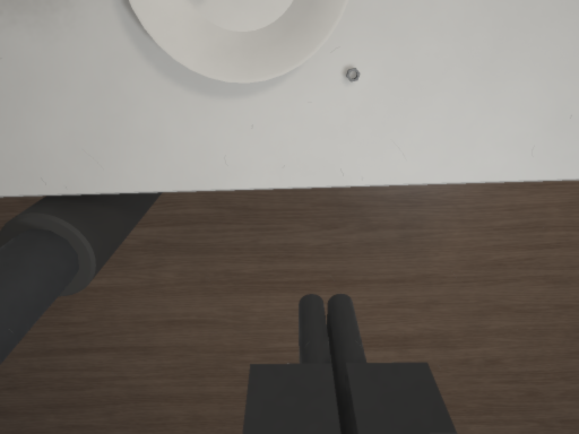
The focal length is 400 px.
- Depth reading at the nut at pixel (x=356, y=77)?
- 0.323 meters
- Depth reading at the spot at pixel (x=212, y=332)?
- 1.222 meters
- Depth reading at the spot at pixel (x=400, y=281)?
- 1.146 meters
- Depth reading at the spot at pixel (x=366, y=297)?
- 1.168 meters
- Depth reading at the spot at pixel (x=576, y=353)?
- 1.254 meters
